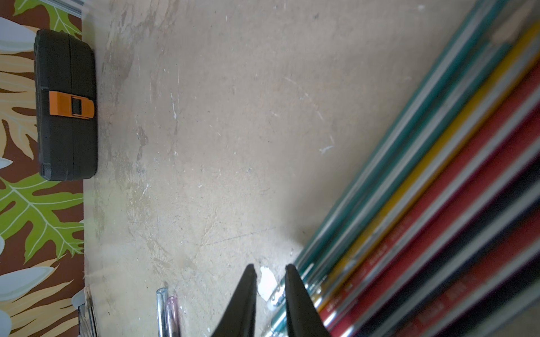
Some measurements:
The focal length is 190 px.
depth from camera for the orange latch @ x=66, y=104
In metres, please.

About 0.323 metres

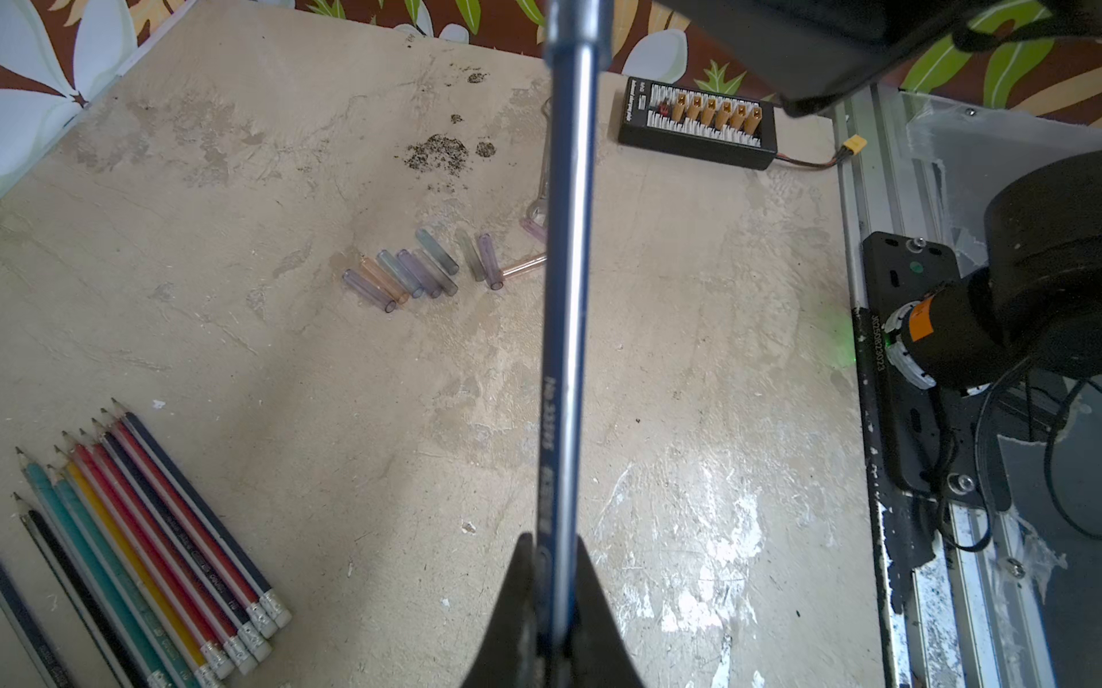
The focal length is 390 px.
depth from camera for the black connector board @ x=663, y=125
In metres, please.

About 0.356 metres

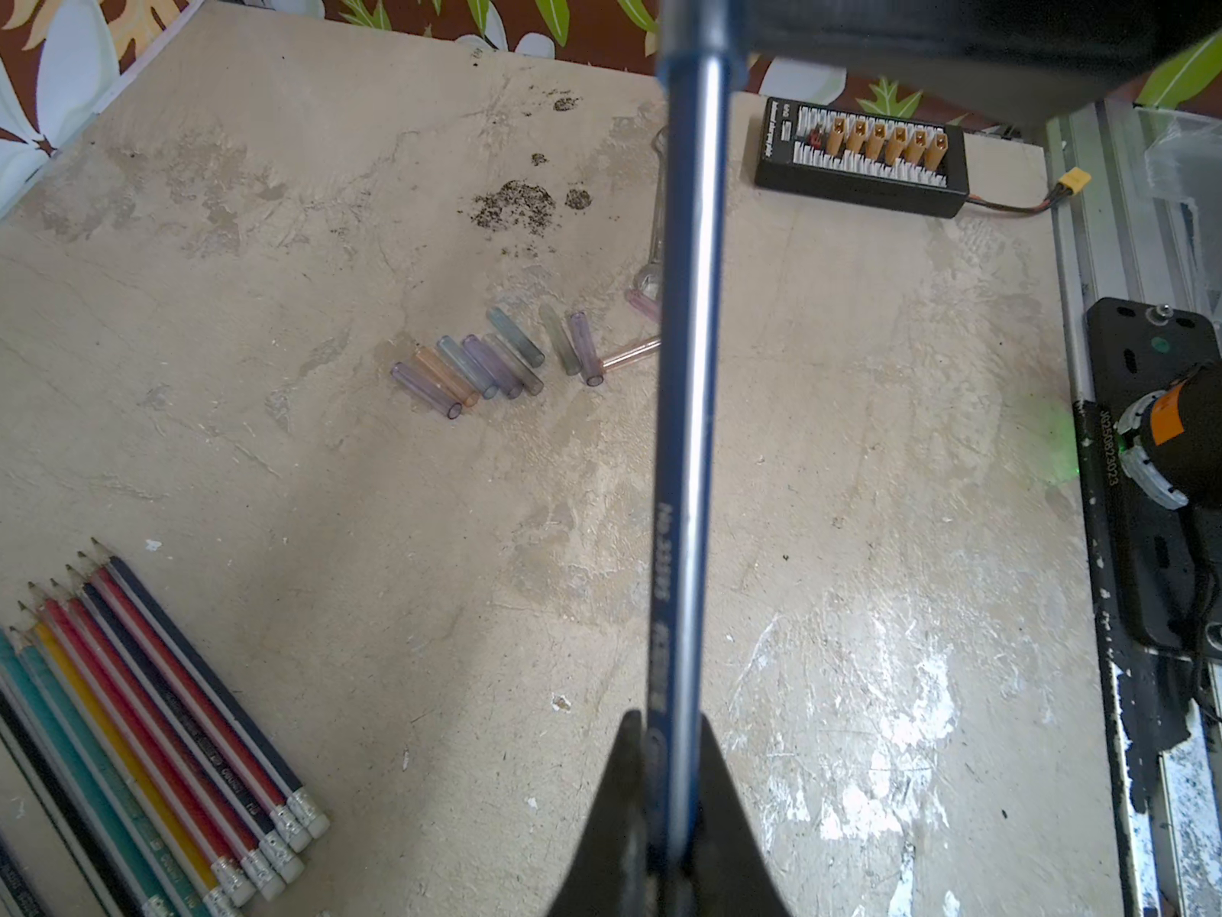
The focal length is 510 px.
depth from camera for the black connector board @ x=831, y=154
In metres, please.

About 0.357 metres

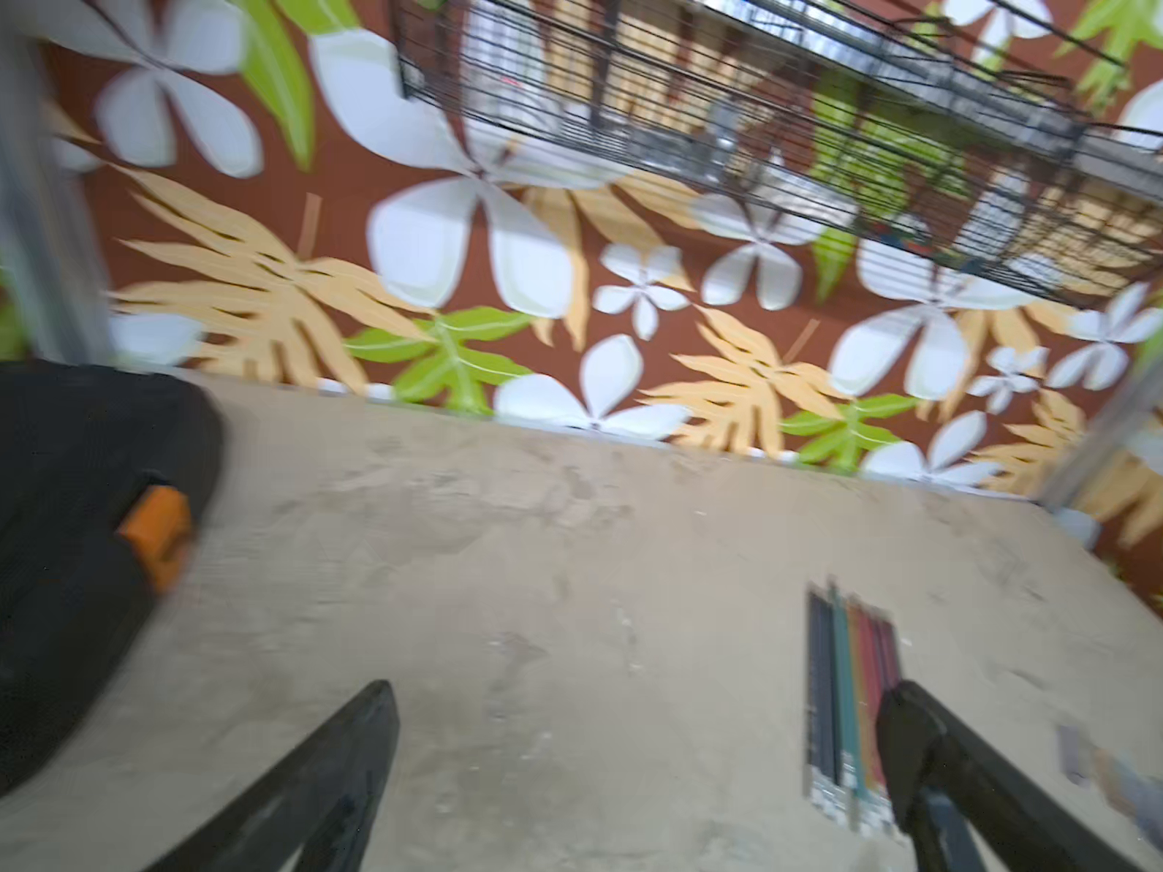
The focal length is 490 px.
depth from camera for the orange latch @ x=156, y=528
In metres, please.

About 0.279 metres

